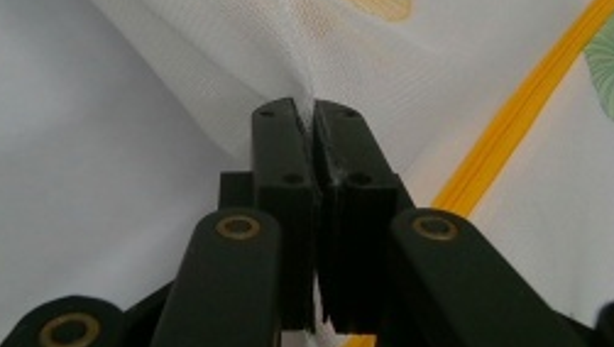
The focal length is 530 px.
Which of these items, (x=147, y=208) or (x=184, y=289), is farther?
(x=147, y=208)

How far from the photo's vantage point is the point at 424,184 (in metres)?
0.170

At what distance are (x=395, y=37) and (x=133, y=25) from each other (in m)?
0.088

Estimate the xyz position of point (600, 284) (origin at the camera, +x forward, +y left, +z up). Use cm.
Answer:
(19.9, -10.1, -3.8)

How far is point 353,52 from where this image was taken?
0.533 ft

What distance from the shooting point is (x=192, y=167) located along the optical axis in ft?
0.420

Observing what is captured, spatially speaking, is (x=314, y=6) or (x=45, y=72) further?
(x=314, y=6)

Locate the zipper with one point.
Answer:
[576,47]

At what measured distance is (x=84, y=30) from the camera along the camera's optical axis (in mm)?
123

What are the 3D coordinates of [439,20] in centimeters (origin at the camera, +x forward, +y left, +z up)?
(18.4, -4.5, 5.3)

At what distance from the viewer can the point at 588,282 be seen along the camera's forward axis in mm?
197

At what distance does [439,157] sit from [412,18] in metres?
0.047

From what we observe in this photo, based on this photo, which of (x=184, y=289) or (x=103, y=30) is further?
(x=103, y=30)

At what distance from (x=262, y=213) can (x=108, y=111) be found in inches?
2.60

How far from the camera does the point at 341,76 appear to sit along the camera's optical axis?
0.158 m

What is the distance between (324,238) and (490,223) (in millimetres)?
107

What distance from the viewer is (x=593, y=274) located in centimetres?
19.8

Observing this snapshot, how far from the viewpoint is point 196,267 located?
6.6 centimetres
